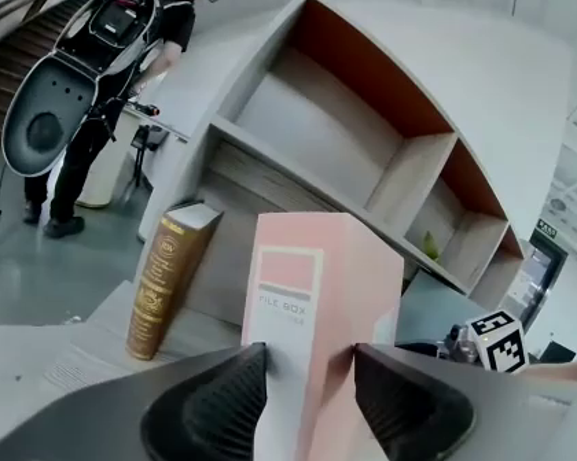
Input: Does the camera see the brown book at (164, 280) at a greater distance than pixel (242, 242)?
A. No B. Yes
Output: A
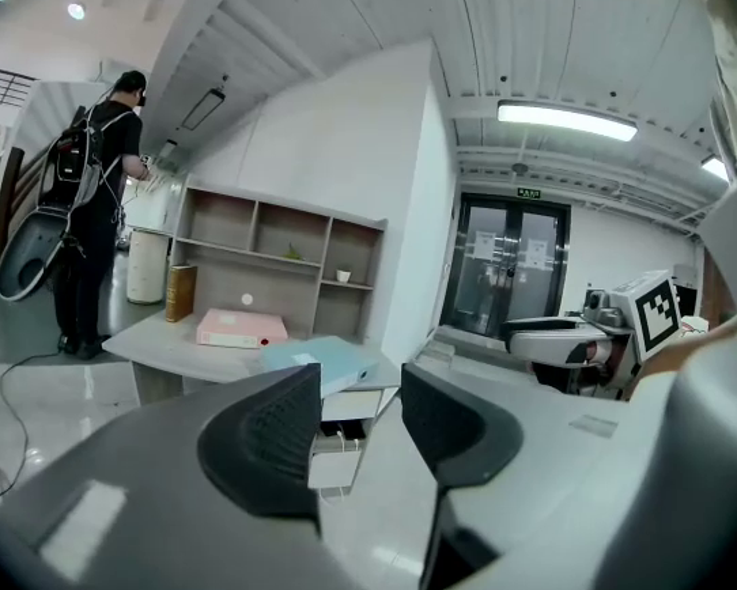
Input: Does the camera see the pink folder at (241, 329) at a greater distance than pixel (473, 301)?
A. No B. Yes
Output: A
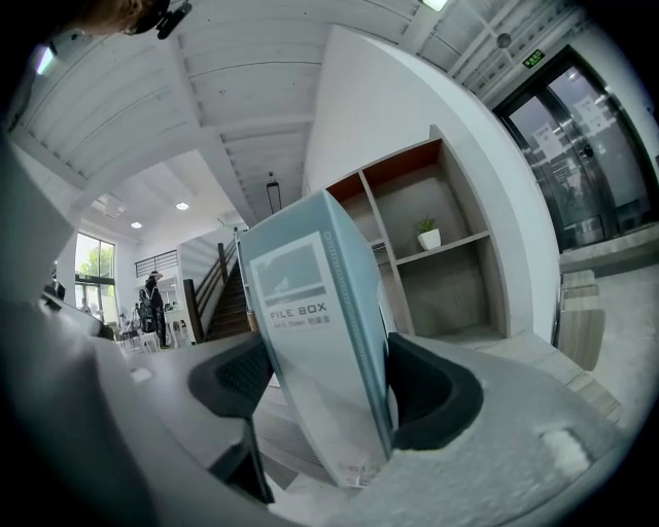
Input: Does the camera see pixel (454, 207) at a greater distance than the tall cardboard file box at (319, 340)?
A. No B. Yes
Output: B
